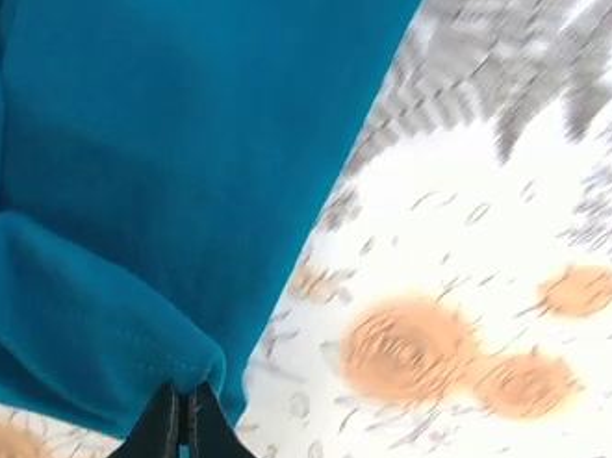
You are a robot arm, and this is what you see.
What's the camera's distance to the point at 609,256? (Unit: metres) Its depth is about 0.233 m.
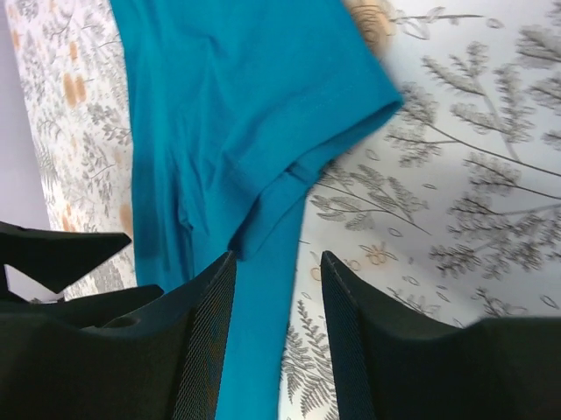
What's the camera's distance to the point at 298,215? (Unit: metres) Its depth is about 0.193 m.
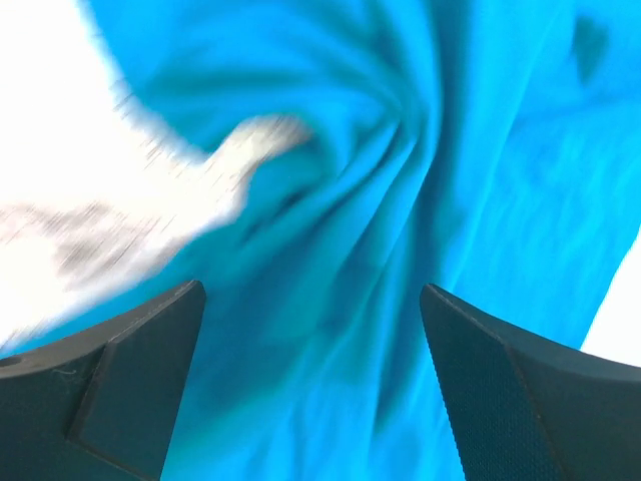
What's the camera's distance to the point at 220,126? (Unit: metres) Its depth is about 0.158 m.
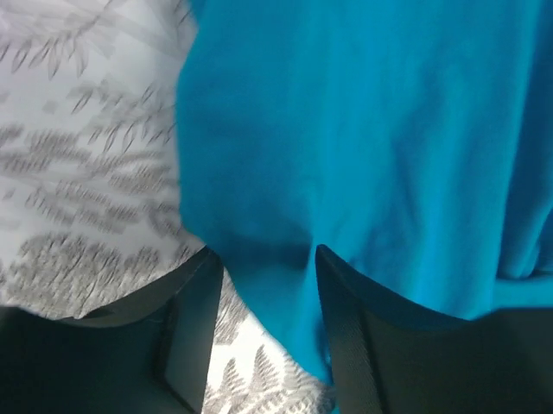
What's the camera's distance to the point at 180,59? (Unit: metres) Its depth is about 0.111 m.
